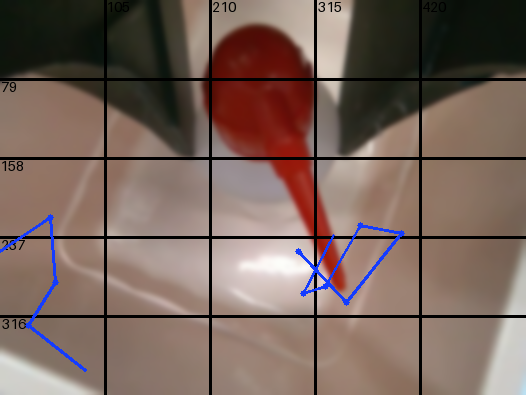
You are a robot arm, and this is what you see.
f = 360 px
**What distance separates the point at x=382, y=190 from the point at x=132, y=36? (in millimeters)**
207 mm

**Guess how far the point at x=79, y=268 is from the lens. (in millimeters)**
201 mm

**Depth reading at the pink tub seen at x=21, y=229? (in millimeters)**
168 mm

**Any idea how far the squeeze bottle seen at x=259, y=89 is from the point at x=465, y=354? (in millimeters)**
107 mm

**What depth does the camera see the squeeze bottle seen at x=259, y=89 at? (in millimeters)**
90 mm

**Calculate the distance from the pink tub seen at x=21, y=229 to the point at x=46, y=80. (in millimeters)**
73 mm

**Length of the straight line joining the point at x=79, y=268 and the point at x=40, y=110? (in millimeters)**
93 mm

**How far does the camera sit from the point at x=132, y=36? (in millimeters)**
67 mm

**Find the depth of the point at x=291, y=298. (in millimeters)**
247 mm

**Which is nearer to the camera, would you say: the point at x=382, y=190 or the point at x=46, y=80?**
The point at x=46, y=80

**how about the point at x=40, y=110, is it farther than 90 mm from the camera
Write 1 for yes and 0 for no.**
1

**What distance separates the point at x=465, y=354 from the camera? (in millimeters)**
118 mm

